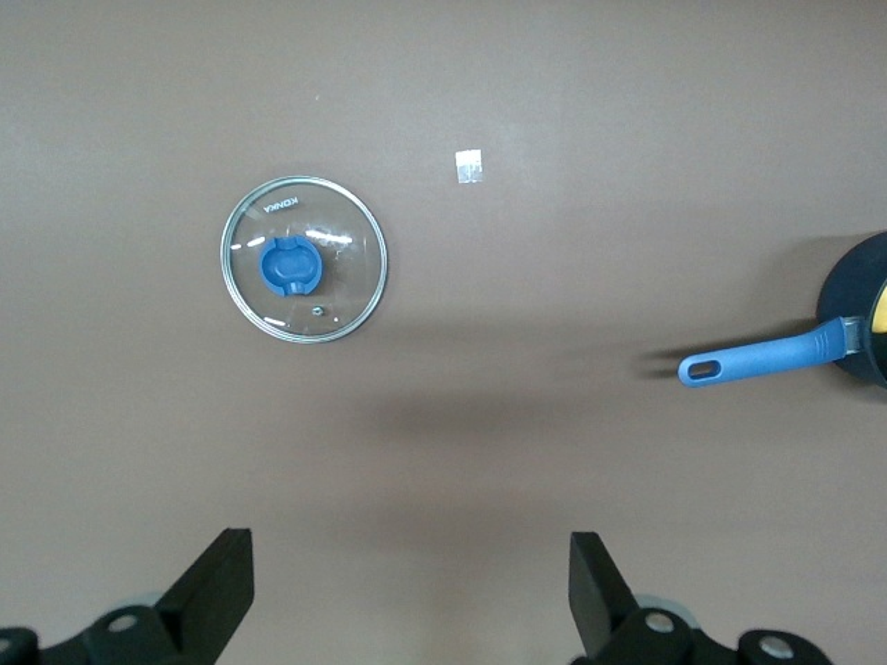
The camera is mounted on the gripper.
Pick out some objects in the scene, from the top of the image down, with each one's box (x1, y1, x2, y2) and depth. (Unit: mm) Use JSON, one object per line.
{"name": "small white sticker", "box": [456, 150, 482, 184], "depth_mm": 529}
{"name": "glass pot lid", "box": [220, 176, 387, 344], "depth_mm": 504}
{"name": "blue saucepan", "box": [678, 231, 887, 388], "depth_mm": 495}

